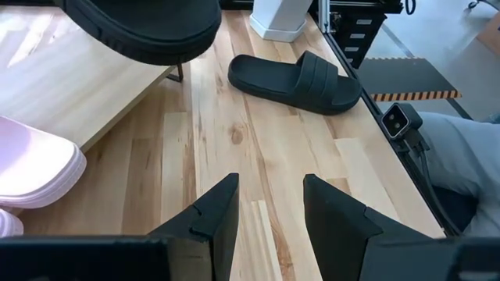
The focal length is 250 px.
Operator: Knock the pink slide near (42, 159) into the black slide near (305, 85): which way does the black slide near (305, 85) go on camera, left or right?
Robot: Right.
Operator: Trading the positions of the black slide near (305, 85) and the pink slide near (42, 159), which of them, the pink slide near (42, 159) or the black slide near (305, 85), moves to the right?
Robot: The pink slide.
